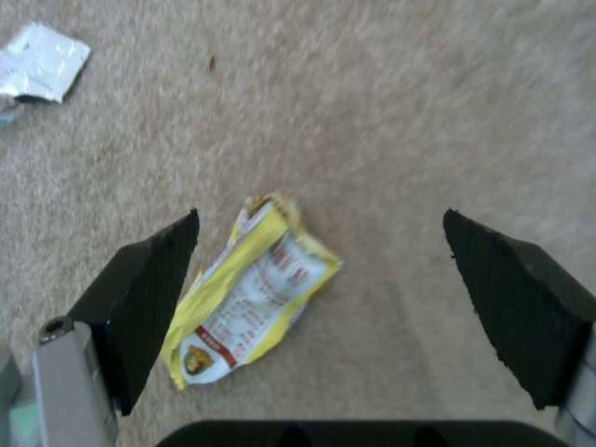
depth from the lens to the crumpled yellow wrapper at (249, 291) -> ~17.3 centimeters
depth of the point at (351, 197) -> ~17.6 centimeters
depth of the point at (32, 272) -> ~21.9 centimeters
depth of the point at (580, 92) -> ~16.0 centimeters
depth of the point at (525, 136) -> ~16.2 centimeters
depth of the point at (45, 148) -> ~24.5 centimeters
